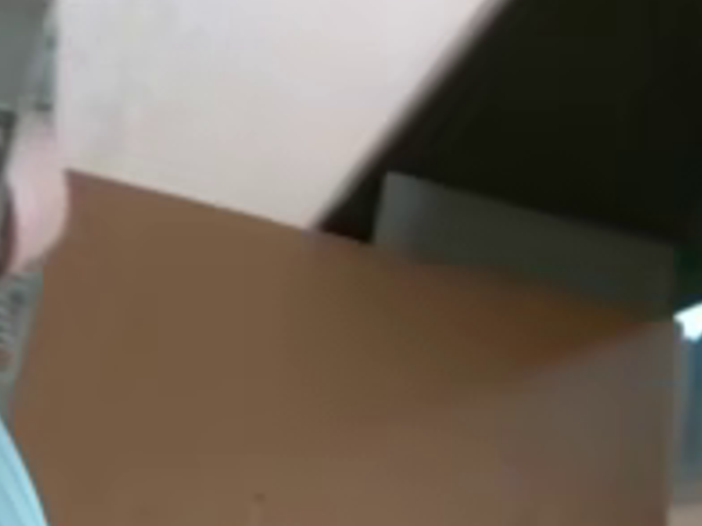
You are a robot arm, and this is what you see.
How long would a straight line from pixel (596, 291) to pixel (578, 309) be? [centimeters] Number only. 3.6
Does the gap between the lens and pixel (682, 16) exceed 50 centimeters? Yes
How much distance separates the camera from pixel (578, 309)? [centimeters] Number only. 130.7
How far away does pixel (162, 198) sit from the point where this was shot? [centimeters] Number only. 122.5
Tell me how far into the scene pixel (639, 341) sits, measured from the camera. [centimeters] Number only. 131.4
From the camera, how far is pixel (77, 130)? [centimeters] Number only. 113.2
